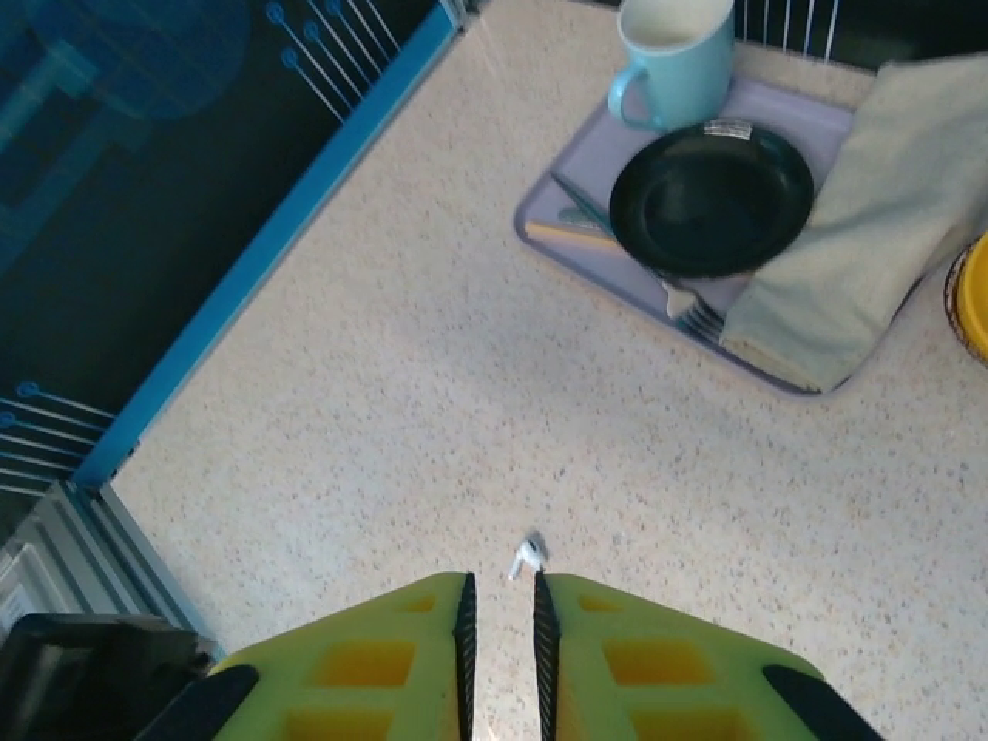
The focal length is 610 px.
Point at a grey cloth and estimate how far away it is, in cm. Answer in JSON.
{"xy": [903, 193], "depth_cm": 39.7}
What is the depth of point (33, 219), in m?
0.530
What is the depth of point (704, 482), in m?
0.422
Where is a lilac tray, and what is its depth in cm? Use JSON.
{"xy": [602, 147], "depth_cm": 54.3}
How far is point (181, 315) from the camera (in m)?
0.680
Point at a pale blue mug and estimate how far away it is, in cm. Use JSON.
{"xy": [676, 39], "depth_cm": 47.1}
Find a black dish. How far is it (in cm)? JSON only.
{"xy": [715, 196], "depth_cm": 47.5}
